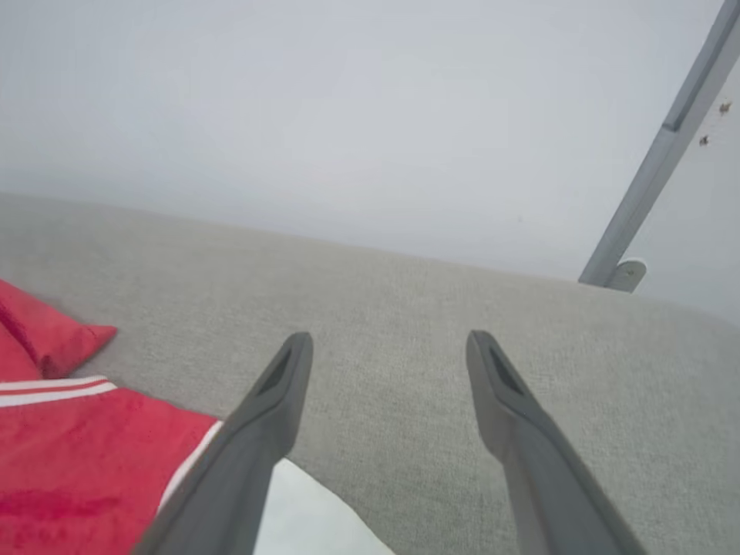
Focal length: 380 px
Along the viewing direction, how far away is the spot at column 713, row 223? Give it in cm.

49.5

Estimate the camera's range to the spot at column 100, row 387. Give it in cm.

23.2

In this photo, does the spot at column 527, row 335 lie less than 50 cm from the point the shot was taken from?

Yes.

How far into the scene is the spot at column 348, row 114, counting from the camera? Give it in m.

0.447

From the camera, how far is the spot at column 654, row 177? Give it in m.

0.473

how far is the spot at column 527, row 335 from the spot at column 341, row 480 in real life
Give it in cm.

18.4

